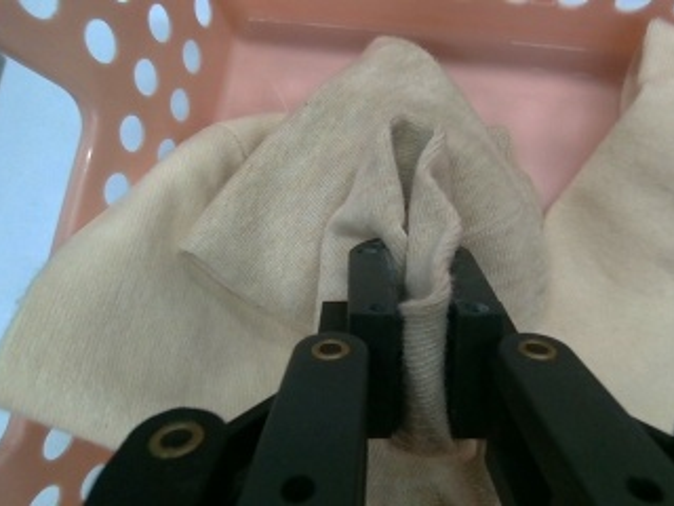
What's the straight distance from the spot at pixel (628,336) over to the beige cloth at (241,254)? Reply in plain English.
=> Approximately 10.5 cm.
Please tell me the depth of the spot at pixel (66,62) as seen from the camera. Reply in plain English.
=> 9.8 cm, roughly.
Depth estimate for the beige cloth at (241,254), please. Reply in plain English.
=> Maybe 9.4 cm.
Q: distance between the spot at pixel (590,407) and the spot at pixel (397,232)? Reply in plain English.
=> It comes to 4.8 cm.
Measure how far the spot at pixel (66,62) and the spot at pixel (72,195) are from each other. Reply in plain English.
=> That's roughly 2.8 cm.
